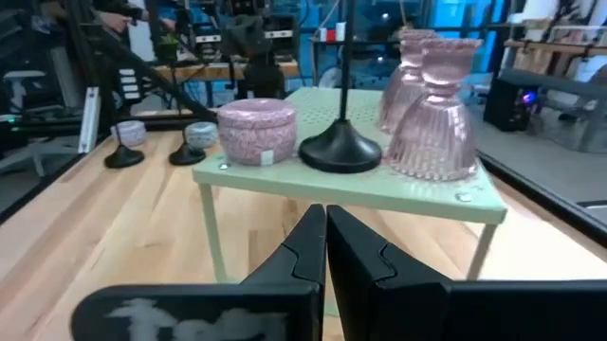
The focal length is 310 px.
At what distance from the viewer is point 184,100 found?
0.70 meters

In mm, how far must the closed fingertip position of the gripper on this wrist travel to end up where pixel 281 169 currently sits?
130

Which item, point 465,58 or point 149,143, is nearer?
point 465,58

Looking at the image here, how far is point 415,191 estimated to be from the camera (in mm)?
204

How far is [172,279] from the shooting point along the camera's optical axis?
31.6 centimetres

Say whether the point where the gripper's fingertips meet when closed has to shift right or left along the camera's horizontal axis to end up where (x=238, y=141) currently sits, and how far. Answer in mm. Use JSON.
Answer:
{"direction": "left", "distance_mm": 58}

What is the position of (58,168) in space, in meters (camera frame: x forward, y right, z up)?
(0.550, -0.438, 0.004)

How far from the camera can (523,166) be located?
95.69 inches

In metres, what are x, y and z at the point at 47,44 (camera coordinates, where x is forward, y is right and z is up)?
(0.794, -0.659, 0.325)

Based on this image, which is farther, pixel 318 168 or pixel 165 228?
pixel 165 228

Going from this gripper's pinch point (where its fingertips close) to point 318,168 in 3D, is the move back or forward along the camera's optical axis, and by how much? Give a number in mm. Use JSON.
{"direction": "forward", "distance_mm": 124}

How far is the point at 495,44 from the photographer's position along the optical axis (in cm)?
389.1

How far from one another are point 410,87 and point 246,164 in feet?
0.57

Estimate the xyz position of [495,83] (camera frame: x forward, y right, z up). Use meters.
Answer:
(3.208, 2.010, 0.907)

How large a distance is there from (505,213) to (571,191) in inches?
99.95

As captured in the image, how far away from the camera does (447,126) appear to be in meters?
0.21

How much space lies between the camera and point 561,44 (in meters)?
2.79

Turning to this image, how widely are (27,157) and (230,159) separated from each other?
322.1 cm

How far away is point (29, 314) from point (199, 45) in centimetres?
46.2

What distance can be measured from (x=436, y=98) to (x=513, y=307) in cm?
20.6

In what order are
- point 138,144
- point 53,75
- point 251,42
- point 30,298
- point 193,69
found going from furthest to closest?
1. point 53,75
2. point 193,69
3. point 138,144
4. point 251,42
5. point 30,298

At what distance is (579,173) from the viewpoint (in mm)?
2312

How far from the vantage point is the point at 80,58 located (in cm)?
62.8

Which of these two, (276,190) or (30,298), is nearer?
(276,190)

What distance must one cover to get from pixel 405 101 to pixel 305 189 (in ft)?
0.50

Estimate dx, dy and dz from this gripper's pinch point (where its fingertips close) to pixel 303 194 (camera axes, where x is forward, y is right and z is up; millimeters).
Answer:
(107, -10, 2)

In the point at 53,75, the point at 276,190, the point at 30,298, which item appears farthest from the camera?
the point at 53,75
